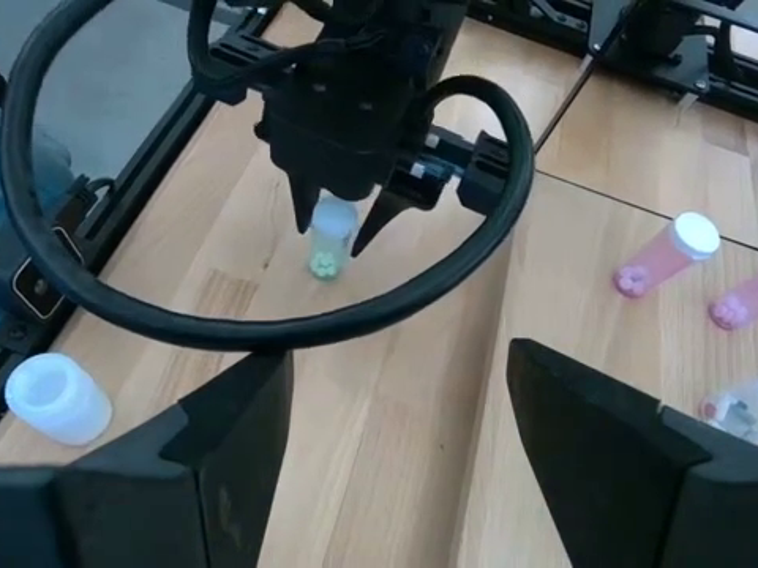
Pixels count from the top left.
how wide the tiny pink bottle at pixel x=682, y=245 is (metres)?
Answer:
about 0.023 metres
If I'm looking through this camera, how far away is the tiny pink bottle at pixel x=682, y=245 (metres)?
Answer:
about 0.282 metres
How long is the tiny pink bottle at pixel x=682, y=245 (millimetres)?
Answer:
about 66 millimetres
